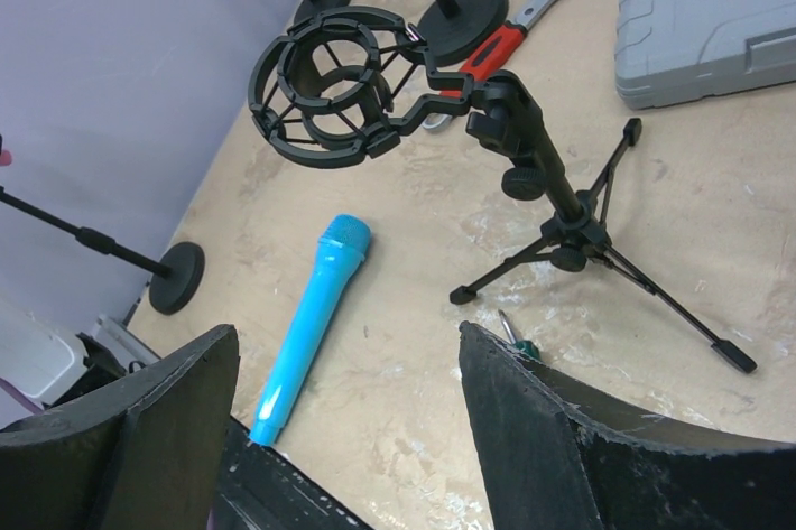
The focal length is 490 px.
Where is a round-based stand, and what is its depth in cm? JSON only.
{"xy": [174, 288], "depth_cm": 67.5}
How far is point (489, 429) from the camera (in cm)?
12.3
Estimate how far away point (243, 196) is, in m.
0.686
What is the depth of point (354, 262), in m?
0.474
